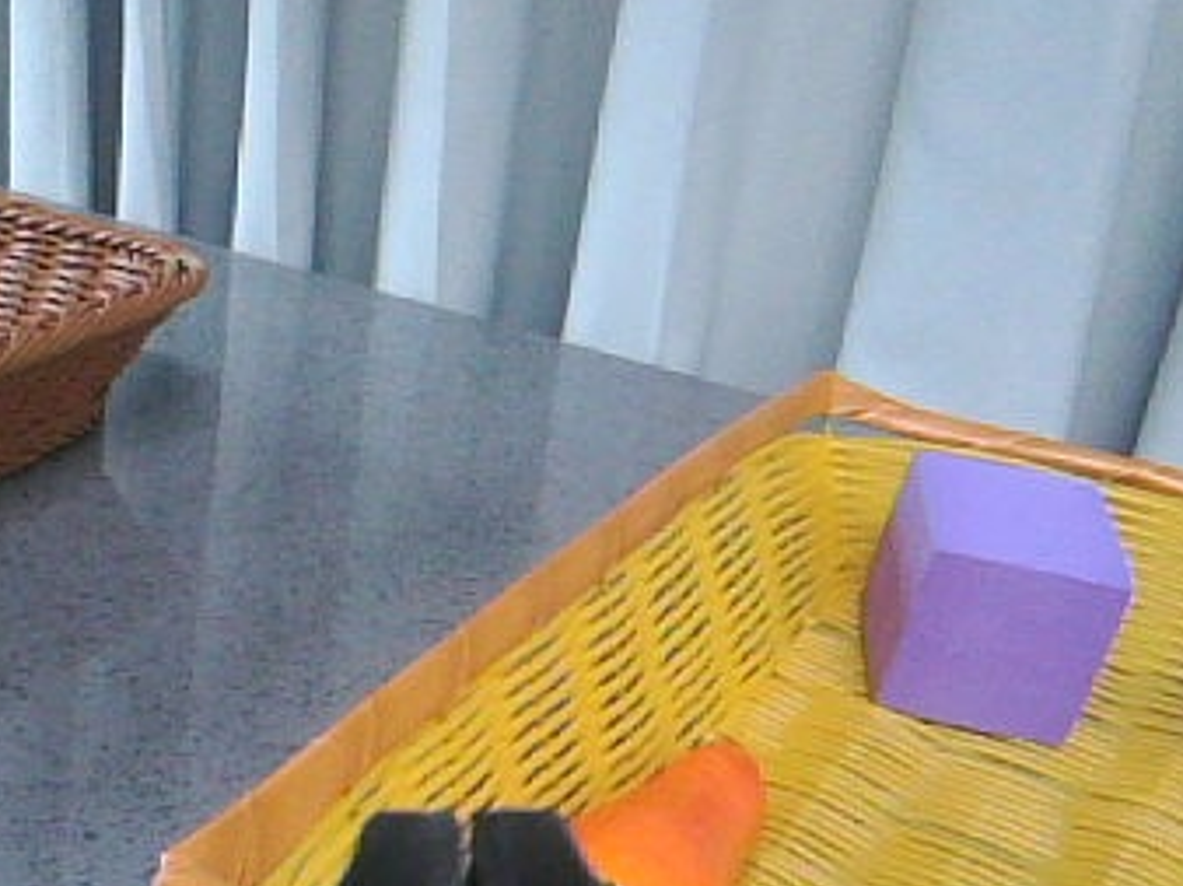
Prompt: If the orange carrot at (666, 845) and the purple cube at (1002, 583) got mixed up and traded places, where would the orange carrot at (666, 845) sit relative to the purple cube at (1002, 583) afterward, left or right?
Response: Right

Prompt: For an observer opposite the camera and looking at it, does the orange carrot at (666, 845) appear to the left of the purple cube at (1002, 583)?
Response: No

